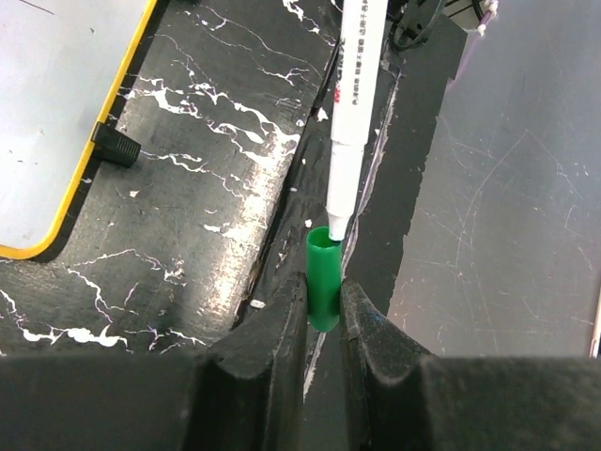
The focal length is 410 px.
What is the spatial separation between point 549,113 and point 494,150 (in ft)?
0.382

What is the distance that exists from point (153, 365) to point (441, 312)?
377 mm

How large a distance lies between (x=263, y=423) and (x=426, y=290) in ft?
1.117

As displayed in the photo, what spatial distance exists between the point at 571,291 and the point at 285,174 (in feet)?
1.210

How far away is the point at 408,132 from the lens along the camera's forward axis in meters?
0.382

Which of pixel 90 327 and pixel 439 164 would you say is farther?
pixel 439 164

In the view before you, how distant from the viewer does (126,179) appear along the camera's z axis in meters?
0.287

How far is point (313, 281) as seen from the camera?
0.132m

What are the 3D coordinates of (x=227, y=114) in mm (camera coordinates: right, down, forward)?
(-56, -86, 319)

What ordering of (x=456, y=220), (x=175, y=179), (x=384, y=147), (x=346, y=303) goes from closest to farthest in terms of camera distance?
1. (x=346, y=303)
2. (x=175, y=179)
3. (x=384, y=147)
4. (x=456, y=220)

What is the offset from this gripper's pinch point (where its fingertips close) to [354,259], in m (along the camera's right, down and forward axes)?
(0.038, 0.010, 0.195)

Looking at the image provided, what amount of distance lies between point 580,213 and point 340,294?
1.554 feet

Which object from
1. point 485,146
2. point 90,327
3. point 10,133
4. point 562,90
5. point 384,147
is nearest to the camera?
point 10,133

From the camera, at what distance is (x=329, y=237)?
12.3 cm

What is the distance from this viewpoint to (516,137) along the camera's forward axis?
44.1cm

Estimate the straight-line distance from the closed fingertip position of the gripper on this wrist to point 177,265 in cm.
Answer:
17.2

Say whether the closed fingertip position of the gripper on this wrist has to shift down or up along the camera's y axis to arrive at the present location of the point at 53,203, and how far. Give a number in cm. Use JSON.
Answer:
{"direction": "up", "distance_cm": 3.2}

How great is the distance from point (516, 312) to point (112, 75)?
16.61 inches

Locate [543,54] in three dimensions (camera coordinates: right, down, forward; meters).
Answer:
(0.299, -0.210, 0.476)

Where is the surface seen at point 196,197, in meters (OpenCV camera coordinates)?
(-0.075, -0.020, 0.303)

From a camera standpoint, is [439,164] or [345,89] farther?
[439,164]

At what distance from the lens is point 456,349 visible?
37.6cm

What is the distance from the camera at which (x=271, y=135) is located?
13.04 inches

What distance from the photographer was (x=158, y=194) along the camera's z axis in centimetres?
29.4

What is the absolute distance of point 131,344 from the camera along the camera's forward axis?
0.276 m

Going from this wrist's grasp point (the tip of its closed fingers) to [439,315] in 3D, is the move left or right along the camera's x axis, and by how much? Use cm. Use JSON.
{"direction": "right", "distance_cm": 12.2}

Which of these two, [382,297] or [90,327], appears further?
[382,297]
